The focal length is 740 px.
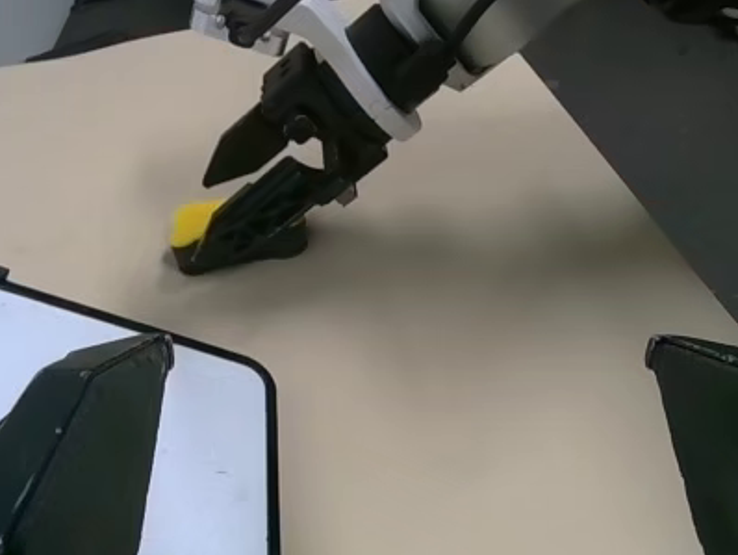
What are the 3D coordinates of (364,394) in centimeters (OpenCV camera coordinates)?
(-0.2, 4.7, 29.2)

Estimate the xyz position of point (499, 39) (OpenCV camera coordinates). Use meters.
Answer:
(0.053, -0.097, 0.301)

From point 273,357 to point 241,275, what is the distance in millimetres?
62

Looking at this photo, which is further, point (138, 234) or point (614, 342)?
point (138, 234)

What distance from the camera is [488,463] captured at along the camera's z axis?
10.28 inches

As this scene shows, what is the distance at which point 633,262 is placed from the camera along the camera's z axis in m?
0.338

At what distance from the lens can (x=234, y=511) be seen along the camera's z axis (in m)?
0.230

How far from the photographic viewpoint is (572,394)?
0.283 meters

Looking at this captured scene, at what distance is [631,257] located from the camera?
34.2 centimetres

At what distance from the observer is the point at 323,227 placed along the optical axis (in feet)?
1.247

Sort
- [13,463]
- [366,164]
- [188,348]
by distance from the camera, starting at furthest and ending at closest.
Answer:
[366,164] → [188,348] → [13,463]

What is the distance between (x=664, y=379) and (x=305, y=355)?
0.726 ft

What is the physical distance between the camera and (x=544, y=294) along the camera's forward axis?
32.7 cm

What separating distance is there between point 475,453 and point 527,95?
0.270 meters

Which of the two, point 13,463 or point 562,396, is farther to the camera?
point 562,396

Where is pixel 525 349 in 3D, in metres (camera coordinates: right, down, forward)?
(0.065, 0.030, 0.303)

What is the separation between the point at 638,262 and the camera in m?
0.338

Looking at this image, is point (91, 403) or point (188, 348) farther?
point (188, 348)

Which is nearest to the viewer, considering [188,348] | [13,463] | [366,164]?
[13,463]

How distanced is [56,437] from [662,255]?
1.057 ft

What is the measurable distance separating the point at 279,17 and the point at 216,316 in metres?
0.136

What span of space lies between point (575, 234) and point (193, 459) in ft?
0.700

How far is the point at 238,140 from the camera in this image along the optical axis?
352 millimetres
